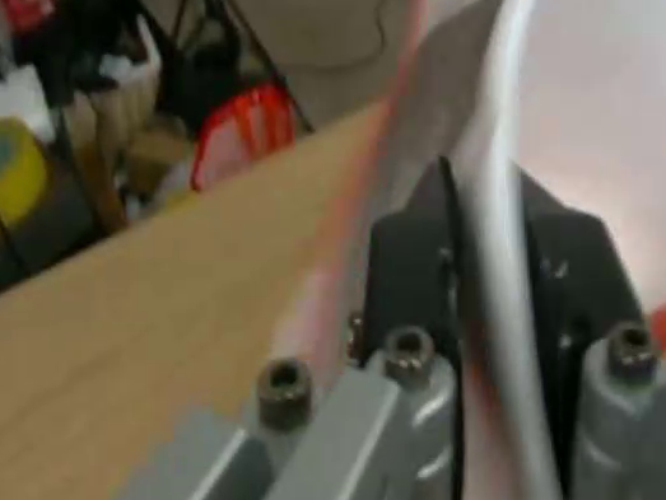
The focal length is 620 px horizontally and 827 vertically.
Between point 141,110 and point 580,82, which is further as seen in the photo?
point 141,110

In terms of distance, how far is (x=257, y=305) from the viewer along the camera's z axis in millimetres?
542

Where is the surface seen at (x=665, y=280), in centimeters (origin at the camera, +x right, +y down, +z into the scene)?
(11.3, 0.8, 19.9)

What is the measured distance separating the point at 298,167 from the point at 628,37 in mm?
480

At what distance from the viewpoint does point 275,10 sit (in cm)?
242.8

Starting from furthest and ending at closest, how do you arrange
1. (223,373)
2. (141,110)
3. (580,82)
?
(141,110) > (223,373) > (580,82)

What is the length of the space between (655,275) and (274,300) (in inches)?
14.90

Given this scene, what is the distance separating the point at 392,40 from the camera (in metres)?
2.200

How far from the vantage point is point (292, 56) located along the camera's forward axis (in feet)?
7.295

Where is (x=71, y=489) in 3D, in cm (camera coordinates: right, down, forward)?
(-18.2, 12.6, 47.2)

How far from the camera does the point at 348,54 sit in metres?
2.192

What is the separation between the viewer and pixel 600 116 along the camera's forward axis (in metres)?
0.193

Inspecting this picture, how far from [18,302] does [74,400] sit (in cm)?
11.9

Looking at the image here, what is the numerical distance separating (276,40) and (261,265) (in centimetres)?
183.6

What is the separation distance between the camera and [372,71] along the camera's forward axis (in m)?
2.110

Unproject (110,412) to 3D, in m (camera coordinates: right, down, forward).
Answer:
(-0.168, 0.093, 0.506)

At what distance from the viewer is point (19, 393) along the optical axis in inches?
20.90

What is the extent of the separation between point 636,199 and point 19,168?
80.3 cm

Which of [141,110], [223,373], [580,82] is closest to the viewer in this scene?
[580,82]

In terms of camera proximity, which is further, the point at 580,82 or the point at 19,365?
the point at 19,365

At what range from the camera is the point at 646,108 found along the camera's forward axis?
19.4 cm

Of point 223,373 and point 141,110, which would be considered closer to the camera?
point 223,373

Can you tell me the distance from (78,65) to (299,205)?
5.078 ft
